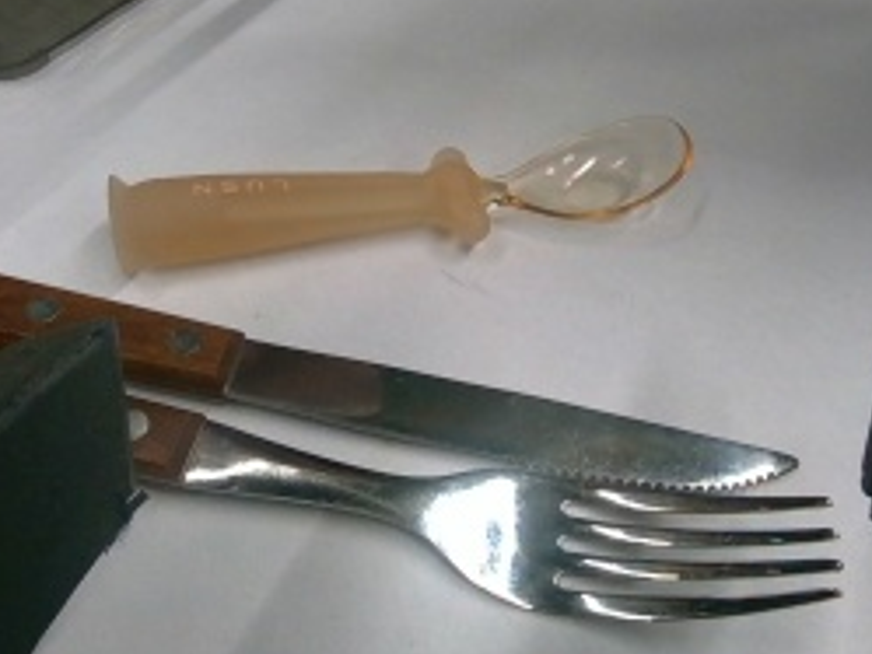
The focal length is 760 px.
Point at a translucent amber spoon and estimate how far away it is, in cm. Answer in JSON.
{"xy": [218, 215], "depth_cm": 15.6}
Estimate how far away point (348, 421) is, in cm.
13.8
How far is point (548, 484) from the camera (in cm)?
13.5
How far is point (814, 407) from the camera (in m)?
0.153
